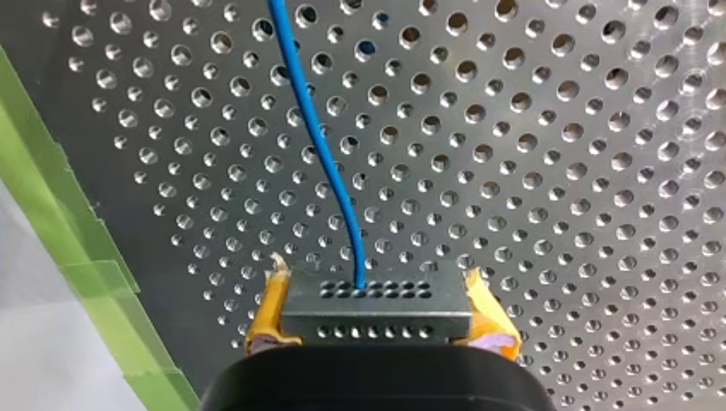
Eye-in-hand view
**Question:** What's the distance to point [535, 281] from the camera position, in mm? Number only.
**Answer:** 281

**Question:** When you look at this photo, can you tell me which of the two, point [166, 29] or point [560, 382], is positioned farther away from the camera that took it?
**Answer:** point [560, 382]

**Question:** how far away is point [226, 355] from the camera in this shot
I need it in mm. Number only.
**Answer:** 332

**Question:** Taking depth into account, what's the distance between point [166, 29] and point [392, 254], in mm? Number only.
**Answer:** 153

